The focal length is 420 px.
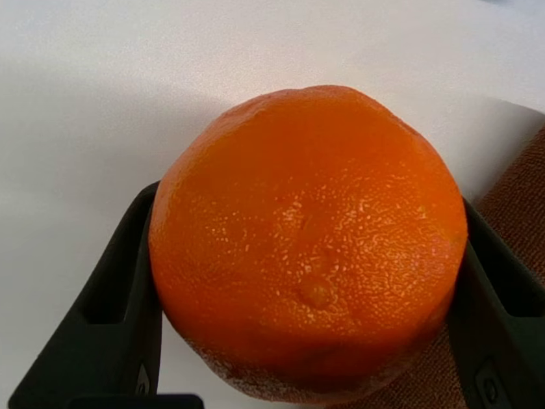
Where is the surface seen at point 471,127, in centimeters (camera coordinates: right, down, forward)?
(7.4, -2.8, 15.6)

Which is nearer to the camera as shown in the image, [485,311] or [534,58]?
[485,311]

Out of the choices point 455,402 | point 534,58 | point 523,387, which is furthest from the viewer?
point 534,58

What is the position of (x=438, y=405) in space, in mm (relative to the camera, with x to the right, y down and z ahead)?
(53, 65, 134)

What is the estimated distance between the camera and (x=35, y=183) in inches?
5.66

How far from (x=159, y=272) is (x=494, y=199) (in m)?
0.116

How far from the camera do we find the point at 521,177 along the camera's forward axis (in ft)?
0.454

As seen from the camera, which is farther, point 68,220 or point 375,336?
point 68,220

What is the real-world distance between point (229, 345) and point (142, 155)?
0.089 metres

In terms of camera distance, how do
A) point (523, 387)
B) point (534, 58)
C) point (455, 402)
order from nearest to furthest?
point (523, 387) → point (455, 402) → point (534, 58)

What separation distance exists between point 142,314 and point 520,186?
0.405ft

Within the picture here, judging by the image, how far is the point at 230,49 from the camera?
14.4cm

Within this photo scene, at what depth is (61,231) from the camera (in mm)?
147

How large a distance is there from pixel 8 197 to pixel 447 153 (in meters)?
0.159

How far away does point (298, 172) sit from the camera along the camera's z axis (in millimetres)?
76

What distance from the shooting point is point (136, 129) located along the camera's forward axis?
0.474 ft

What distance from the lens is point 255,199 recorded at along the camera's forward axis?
0.247 ft

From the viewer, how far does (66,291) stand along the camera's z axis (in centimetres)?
15.0

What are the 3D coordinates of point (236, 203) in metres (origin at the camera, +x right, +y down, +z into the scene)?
(-0.007, 0.000, 0.076)

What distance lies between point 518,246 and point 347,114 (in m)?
0.086

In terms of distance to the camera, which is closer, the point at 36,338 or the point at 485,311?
the point at 485,311

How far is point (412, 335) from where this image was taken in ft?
0.258

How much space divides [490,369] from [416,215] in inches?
1.32
